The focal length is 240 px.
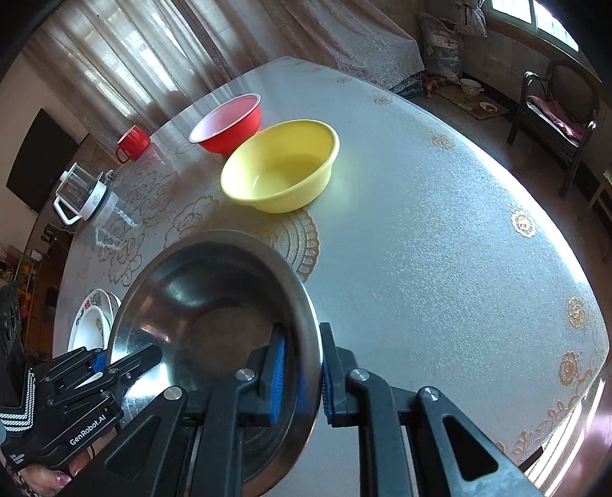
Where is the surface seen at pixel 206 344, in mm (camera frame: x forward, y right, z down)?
(168, -74, 61)

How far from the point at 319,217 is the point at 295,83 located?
1.182ft

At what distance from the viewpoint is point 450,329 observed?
5.04 inches

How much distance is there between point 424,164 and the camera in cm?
18.6

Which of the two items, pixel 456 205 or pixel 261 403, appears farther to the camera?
pixel 456 205

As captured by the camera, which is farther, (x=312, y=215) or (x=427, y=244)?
(x=312, y=215)

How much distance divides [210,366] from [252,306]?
2.33 inches

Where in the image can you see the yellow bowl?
[281,166]

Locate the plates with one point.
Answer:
(93, 321)

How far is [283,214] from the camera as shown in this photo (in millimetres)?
214

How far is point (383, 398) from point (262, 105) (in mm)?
452

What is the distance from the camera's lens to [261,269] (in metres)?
0.135

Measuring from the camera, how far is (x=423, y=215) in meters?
0.167

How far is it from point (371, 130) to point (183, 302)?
0.261 m

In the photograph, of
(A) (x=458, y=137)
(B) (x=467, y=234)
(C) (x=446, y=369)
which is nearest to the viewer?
(C) (x=446, y=369)

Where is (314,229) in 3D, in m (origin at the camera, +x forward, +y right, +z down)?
(0.196, 0.012, -0.032)

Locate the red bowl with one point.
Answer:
[229, 124]

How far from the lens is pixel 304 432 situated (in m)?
0.078

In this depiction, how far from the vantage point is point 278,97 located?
349 mm

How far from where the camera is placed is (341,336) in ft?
0.500
